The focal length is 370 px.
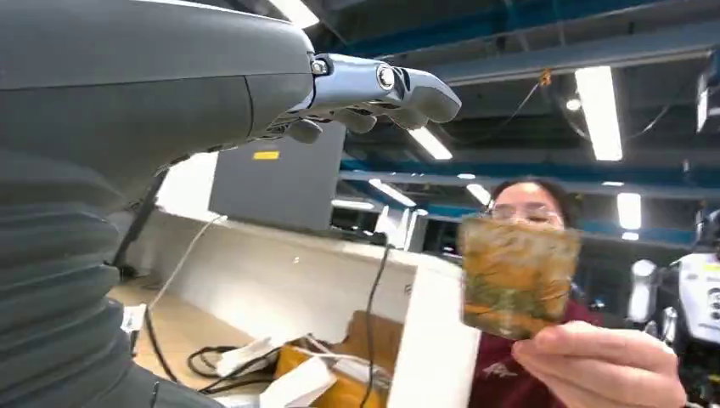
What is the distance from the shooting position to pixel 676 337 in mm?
1229

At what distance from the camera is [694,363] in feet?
3.95

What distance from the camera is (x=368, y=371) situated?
0.45m

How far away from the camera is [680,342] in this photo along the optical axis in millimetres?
1216
